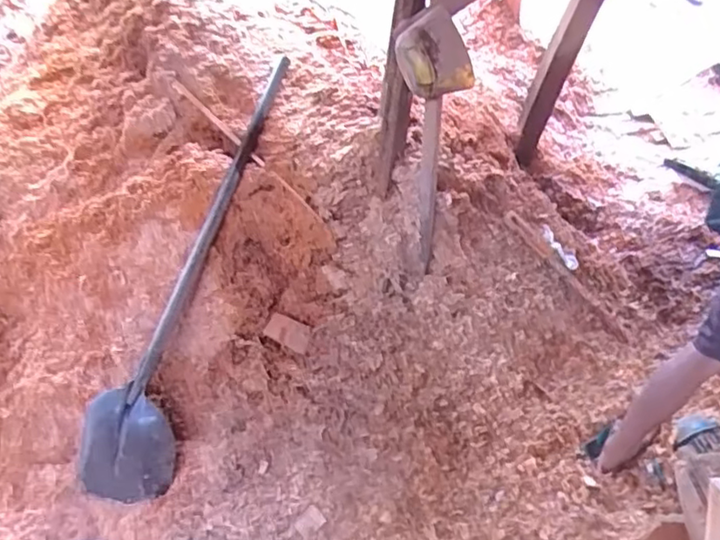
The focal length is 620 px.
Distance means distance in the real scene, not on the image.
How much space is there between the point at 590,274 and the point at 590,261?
6.0 centimetres

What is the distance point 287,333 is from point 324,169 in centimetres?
47.6

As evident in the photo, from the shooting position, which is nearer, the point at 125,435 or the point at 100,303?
the point at 125,435

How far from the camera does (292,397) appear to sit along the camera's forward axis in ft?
5.465

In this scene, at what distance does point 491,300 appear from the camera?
75.65 inches

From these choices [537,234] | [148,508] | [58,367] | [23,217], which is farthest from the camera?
[537,234]

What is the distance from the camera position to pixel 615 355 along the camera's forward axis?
2.030 meters

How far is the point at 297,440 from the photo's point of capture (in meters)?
1.645

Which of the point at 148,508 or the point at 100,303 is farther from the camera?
the point at 100,303

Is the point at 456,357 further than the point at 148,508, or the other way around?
the point at 456,357

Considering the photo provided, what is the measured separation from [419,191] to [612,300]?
0.917m

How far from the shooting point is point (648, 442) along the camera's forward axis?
5.741ft

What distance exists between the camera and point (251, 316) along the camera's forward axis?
1.739m

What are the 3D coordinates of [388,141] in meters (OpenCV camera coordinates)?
(0.082, -0.371, 1.784)

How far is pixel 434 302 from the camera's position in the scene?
1818 millimetres

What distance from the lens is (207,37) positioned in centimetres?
189.5

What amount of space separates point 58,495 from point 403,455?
2.988 feet

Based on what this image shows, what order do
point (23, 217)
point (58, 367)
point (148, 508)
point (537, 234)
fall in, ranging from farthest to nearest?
point (537, 234) > point (23, 217) > point (58, 367) > point (148, 508)

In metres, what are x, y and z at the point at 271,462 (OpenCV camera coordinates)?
(-0.234, 0.511, 1.637)

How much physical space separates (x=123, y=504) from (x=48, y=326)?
1.869ft

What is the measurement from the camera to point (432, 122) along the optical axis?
6.513 feet

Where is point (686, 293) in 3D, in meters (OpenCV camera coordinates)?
(1.234, 0.091, 2.338)

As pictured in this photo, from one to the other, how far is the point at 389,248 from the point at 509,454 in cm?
65.7
